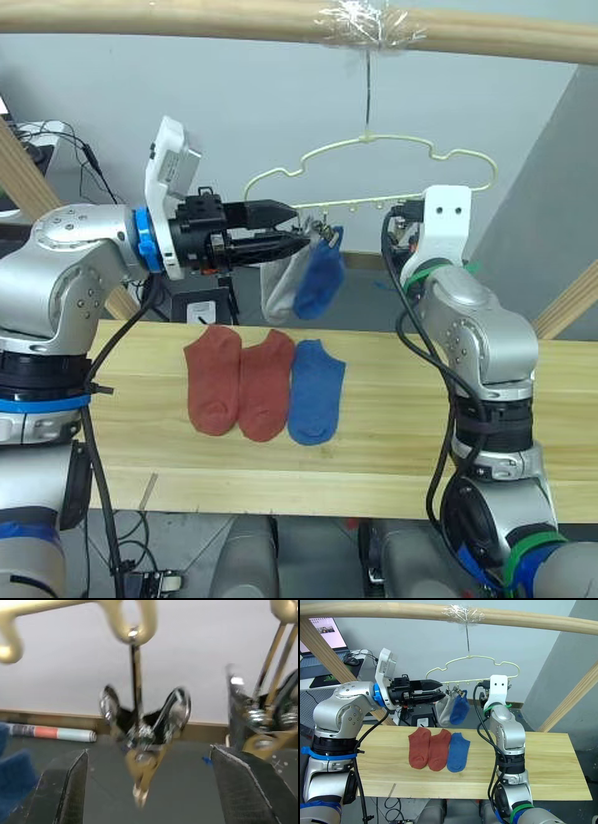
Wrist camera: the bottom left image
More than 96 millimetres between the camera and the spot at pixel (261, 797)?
No.
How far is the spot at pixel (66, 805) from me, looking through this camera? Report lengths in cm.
About 7.0 centimetres.
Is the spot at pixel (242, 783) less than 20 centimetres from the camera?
Yes.
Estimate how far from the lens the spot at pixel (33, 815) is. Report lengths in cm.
About 6.5 centimetres.
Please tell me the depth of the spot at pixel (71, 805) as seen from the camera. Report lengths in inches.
About 2.9 inches.
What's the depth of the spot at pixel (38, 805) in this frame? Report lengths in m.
About 0.067 metres.
